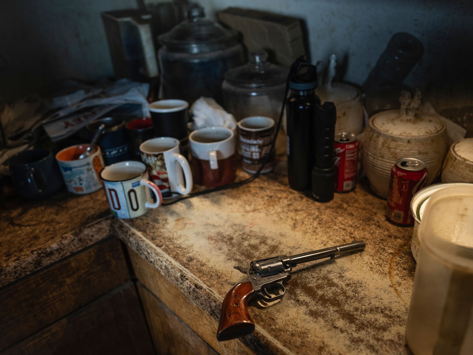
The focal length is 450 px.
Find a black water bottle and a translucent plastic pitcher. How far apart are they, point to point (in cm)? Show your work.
Black water bottle: pixel (301, 123), depth ≈ 83.2 cm
Translucent plastic pitcher: pixel (464, 274), depth ≈ 49.0 cm
Offset in the image plane ≈ 27.2 cm
Depth offset = 83.2 - 49.0 = 34.2 cm
Total distance = sqrt(offset in the image plane^2 + depth offset^2) = sqrt(27.2^2 + 34.2^2) = 43.7 cm
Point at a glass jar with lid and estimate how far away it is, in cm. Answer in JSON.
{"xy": [197, 58], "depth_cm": 111.8}
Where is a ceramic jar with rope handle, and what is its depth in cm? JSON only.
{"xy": [403, 142], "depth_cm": 79.5}
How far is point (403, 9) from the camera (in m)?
0.893
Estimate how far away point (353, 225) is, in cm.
80.0
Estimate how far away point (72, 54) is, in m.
1.305
